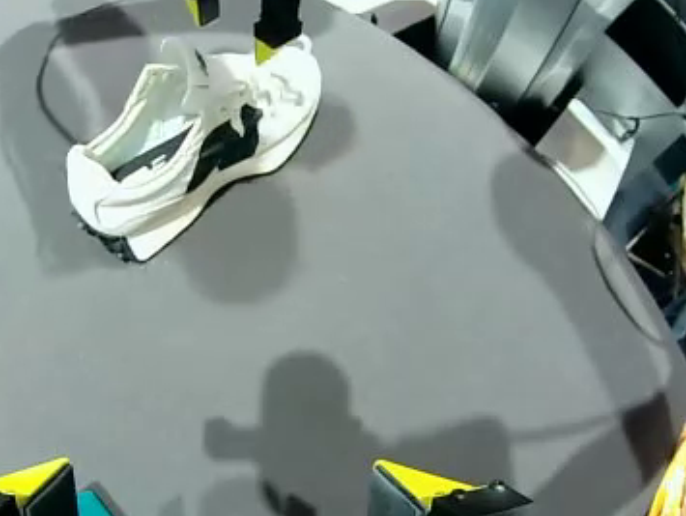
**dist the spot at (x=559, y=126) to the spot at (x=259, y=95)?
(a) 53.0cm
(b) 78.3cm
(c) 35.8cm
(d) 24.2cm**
(b) 78.3cm

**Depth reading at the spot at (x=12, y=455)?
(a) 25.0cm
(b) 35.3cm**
(a) 25.0cm

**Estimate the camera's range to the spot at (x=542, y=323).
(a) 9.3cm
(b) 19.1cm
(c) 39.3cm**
(c) 39.3cm

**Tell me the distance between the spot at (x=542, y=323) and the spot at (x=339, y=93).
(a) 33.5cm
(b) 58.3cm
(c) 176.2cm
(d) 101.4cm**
(a) 33.5cm

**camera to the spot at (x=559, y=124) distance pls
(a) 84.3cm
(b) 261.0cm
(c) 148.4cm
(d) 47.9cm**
(a) 84.3cm

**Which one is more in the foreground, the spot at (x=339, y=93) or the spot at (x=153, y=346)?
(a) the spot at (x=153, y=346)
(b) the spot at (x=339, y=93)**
(a) the spot at (x=153, y=346)

